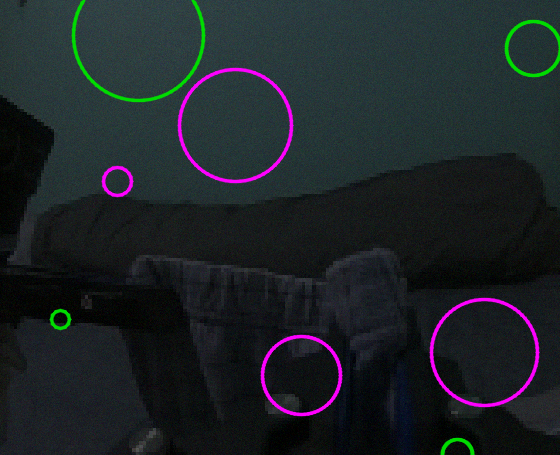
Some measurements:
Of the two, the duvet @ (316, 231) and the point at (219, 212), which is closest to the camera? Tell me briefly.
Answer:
Should be the duvet @ (316, 231).
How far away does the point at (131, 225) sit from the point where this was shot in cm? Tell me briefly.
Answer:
That's 147.2 cm.
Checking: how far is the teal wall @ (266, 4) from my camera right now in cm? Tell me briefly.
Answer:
Roughly 125.3 cm.
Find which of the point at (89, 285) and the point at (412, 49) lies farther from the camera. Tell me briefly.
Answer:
The point at (412, 49), I'd say.
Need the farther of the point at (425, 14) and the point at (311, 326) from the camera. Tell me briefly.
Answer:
The point at (425, 14), it's more distant.
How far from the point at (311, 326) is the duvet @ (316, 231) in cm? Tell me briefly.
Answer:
It comes to 103.3 cm.
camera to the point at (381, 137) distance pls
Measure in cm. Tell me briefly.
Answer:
The depth is 126.1 cm.
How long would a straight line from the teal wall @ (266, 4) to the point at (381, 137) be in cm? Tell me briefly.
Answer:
It comes to 55.5 cm.
